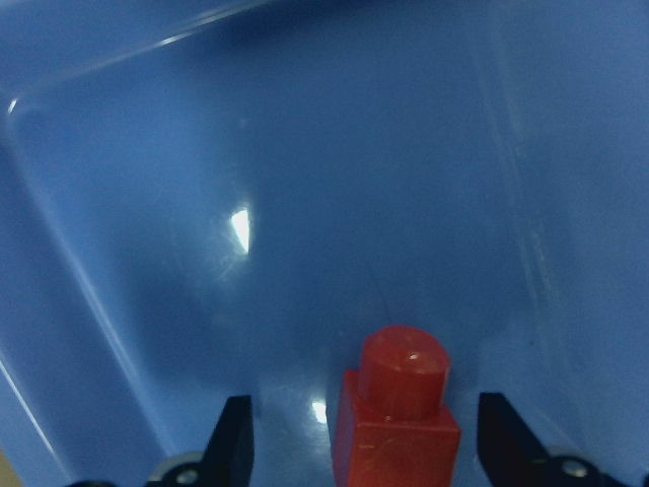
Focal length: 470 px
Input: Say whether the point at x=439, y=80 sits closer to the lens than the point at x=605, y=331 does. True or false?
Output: True.
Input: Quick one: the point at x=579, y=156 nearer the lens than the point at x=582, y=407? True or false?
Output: True.
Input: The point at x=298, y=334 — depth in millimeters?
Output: 157mm or so.
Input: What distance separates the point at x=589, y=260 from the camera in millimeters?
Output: I'd say 161mm.
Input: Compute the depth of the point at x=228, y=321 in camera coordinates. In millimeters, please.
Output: 153mm or so.
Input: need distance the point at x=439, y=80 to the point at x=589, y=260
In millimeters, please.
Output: The distance is about 81mm.
